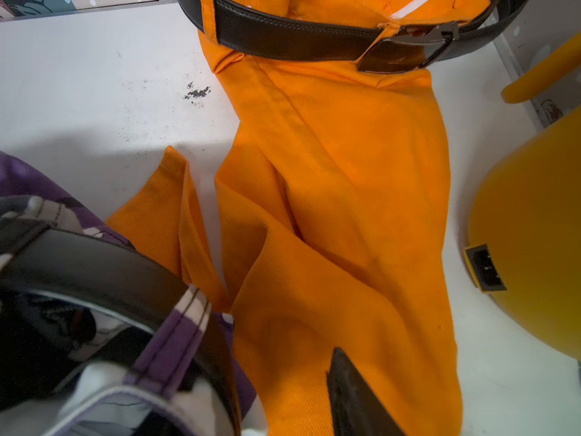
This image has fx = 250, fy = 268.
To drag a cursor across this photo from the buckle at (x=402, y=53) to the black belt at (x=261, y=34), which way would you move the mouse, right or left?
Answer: left
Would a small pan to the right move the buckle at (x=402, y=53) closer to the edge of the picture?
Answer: no
